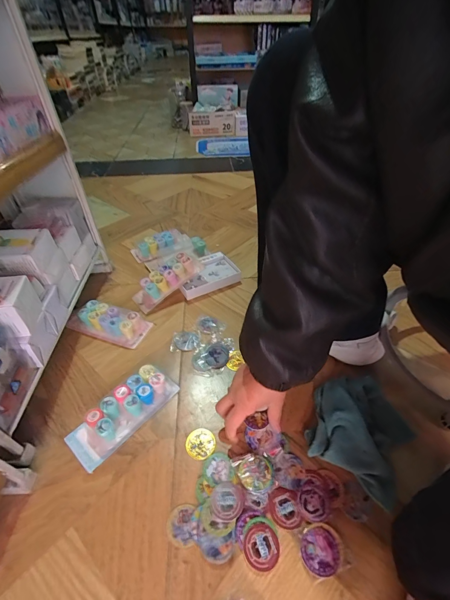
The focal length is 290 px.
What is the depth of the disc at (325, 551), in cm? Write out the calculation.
Endpoints: (322, 523), (322, 579)
Actual size: about 6.9 cm
Apparent size = 579 - 523 = 56 px
Distance from the camera = focal length * actual size / apparent size = 290 * 6.9 / 56 = 35.7 cm
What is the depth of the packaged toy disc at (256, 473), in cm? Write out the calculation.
Endpoints: (246, 454), (264, 493)
Actual size: about 6.2 cm
Apparent size = sqrt((264 - 246)^2 + (493 - 454)^2) = 43 px
Distance from the camera = focal length * actual size / apparent size = 290 * 6.2 / 43 = 41.8 cm
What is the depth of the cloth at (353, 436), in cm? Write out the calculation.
Endpoints: (328, 380), (392, 511)
Actual size: about 22.3 cm
Apparent size = sqrt((392 - 328)^2 + (511 - 380)^2) = 146 px
Distance from the camera = focal length * actual size / apparent size = 290 * 22.3 / 146 = 44.3 cm
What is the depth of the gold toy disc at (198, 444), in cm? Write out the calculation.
Endpoints: (200, 427), (200, 461)
Actual size: about 5.2 cm
Apparent size = 461 - 427 = 34 px
Distance from the camera = focal length * actual size / apparent size = 290 * 5.2 / 34 = 44.4 cm
